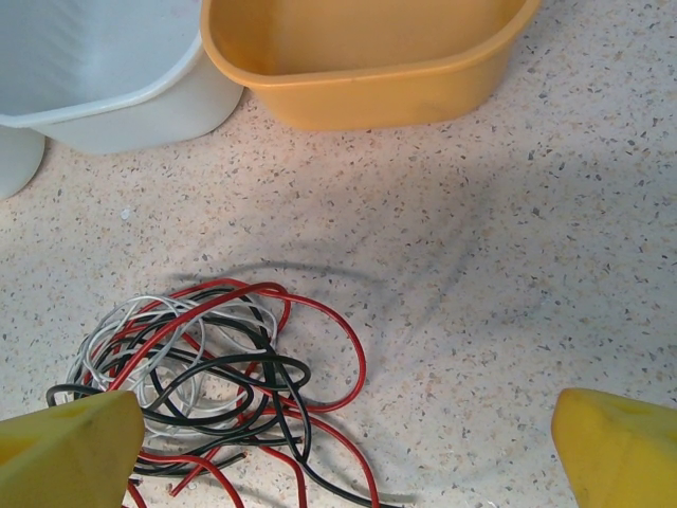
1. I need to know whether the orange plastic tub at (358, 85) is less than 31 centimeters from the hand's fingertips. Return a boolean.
true
